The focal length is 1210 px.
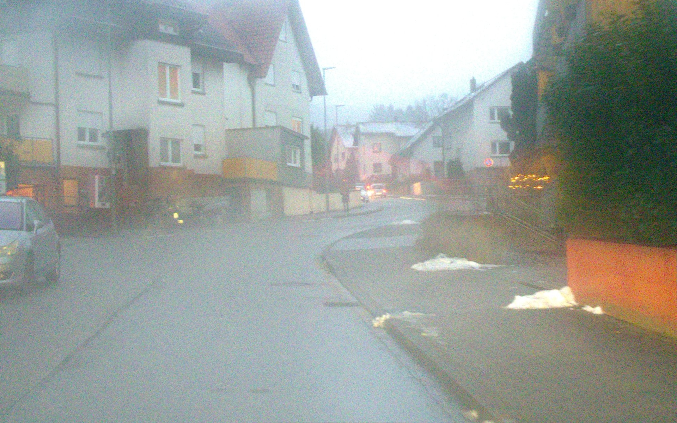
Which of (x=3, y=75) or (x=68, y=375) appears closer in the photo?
(x=68, y=375)

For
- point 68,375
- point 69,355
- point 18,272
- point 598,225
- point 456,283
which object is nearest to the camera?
point 68,375

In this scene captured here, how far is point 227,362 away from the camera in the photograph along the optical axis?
11.0 m

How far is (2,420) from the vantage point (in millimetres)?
8252

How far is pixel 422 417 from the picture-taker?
820 centimetres

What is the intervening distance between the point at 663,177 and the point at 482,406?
15.3ft

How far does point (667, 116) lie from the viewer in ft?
36.8

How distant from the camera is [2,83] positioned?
151 ft

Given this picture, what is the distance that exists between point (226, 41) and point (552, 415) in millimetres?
49337

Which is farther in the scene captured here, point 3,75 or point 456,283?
point 3,75

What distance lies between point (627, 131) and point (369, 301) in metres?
5.33

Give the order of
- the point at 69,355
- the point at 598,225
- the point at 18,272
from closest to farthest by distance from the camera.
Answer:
the point at 69,355 < the point at 598,225 < the point at 18,272

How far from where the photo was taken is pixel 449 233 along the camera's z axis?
86.6 feet

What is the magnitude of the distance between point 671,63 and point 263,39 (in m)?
59.3

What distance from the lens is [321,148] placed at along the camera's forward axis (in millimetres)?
74510

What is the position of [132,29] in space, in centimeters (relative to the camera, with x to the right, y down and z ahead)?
(-824, -713, 4871)

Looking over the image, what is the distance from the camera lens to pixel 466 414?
836 cm

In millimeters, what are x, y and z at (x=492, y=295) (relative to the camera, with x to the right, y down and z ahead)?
(2097, 1180, 16259)

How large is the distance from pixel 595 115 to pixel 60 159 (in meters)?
35.9

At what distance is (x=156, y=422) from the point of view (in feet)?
26.8

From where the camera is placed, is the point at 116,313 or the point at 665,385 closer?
the point at 665,385

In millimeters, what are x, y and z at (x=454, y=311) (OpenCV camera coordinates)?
(1437, 1252, 14641)

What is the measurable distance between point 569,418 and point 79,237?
102ft
